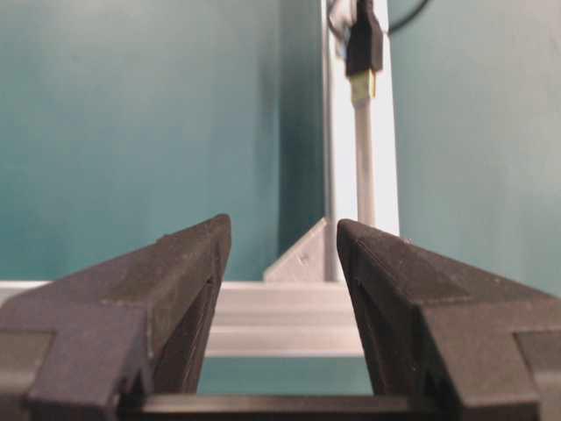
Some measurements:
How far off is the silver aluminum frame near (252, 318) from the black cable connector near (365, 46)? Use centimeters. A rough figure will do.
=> ~12 centimeters
